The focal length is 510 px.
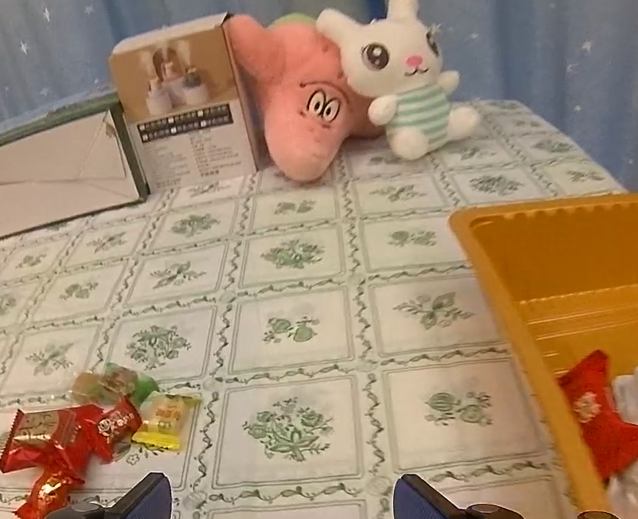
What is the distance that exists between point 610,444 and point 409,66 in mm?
424

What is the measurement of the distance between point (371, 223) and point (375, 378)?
0.18 m

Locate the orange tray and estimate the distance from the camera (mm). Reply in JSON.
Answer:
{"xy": [545, 269], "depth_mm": 341}

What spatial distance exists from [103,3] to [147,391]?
2.592 ft

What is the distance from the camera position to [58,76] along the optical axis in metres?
0.86

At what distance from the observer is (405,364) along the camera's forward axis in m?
0.32

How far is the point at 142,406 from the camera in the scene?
0.32 m

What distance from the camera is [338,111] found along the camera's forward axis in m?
0.57

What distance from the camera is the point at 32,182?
1.852 ft

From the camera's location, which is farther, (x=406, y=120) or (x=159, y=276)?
(x=406, y=120)

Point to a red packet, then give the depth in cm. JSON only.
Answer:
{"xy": [601, 418], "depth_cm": 22.3}

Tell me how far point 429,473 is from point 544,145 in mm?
452

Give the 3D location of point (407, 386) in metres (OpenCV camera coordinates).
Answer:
(0.054, 0.075, 0.302)

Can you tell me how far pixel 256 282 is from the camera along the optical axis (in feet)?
1.34

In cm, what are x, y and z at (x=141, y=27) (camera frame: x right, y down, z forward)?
(-30.8, -43.9, 84.1)

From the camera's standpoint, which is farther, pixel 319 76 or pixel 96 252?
pixel 319 76

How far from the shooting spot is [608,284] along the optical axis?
1.133ft

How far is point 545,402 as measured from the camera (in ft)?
0.66

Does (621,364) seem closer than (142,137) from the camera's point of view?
Yes
